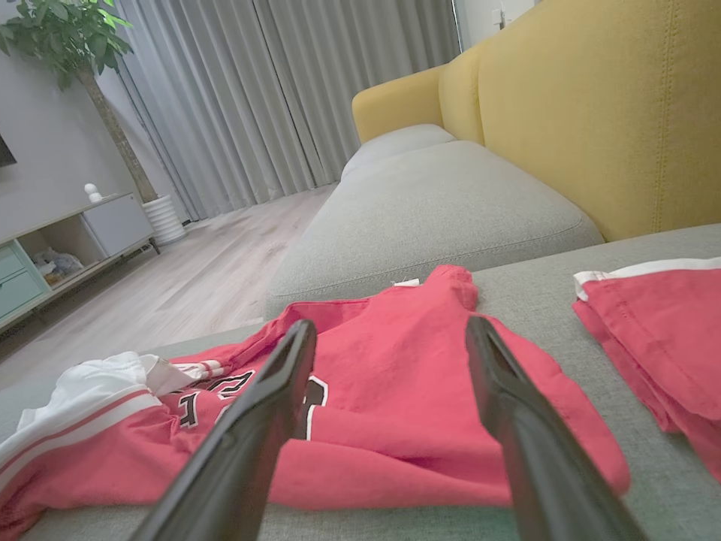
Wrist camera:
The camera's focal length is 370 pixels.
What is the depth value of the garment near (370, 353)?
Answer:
It's roughly 26.0 centimeters from the lens.
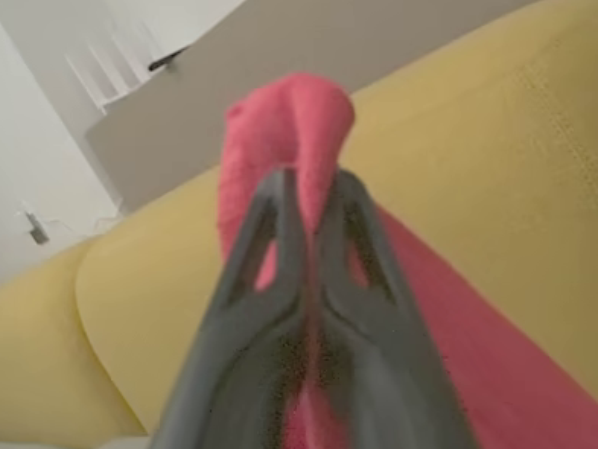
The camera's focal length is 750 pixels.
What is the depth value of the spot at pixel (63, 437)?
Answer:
It's roughly 177.8 centimeters from the lens.
